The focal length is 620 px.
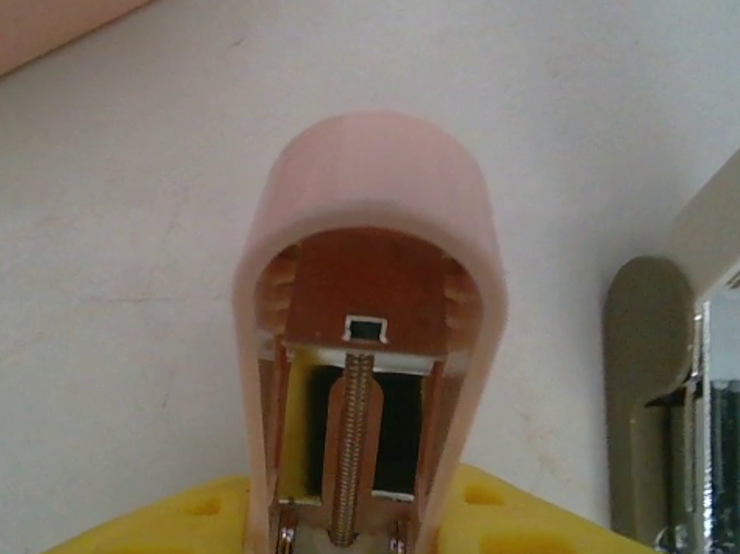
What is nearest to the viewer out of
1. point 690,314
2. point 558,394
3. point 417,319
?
point 417,319

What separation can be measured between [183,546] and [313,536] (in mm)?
20

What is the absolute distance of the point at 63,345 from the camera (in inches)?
4.39

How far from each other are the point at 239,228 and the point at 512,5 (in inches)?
3.02

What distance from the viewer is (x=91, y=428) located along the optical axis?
111 millimetres

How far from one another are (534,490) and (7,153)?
12.3 centimetres

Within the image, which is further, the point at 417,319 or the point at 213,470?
the point at 213,470

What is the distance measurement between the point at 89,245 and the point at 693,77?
0.438ft

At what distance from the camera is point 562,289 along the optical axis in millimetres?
129

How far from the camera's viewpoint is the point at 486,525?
7.3cm

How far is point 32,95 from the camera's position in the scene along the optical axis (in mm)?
116

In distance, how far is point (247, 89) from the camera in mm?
123

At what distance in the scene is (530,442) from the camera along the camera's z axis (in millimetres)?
124

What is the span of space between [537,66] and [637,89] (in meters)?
0.023

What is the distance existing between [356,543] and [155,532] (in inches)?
1.06

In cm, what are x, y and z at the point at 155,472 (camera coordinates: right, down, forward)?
(-4.0, 3.6, 11.2)

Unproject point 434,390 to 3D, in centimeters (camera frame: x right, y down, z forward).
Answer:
(0.7, 1.3, 7.0)

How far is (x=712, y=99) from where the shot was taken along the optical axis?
0.140m

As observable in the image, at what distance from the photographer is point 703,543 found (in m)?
0.113

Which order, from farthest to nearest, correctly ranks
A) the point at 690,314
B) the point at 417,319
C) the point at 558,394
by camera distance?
the point at 558,394 → the point at 690,314 → the point at 417,319

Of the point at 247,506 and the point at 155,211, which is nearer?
the point at 247,506

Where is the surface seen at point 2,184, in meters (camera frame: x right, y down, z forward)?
(-0.071, -0.018, 0.113)
